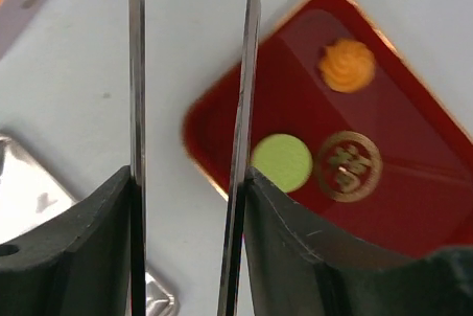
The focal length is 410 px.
<question>Image-space vertical direction needed to move the orange swirl onto the gold emblem: up or down?</question>
<answer>down</answer>
<question>Does the width of the orange swirl fall short of 80 mm? Reply YES or NO.</question>
<answer>YES</answer>
